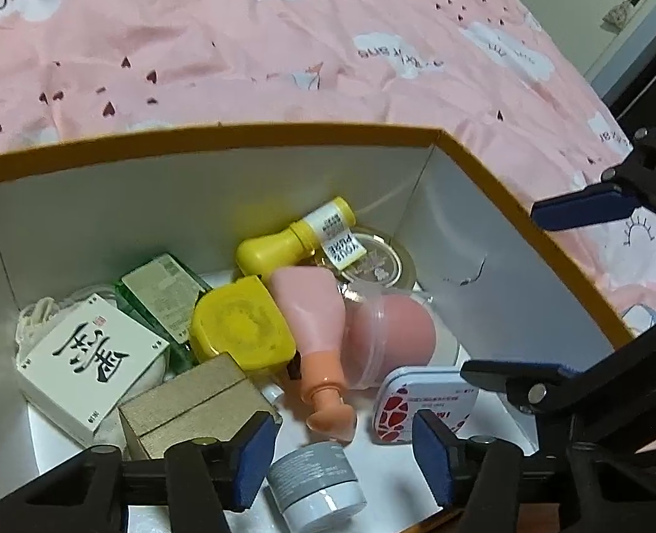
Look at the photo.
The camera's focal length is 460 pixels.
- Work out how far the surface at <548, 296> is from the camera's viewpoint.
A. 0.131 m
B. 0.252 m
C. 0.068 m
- B
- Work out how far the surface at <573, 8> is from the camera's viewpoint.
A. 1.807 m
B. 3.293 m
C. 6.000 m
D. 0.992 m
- A
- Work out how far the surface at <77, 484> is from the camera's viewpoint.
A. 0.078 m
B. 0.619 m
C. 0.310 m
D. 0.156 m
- A
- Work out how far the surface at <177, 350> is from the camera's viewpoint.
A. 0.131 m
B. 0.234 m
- B
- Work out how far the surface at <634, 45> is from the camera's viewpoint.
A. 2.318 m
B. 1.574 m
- B
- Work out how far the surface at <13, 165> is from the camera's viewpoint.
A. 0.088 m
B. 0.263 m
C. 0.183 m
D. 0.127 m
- C
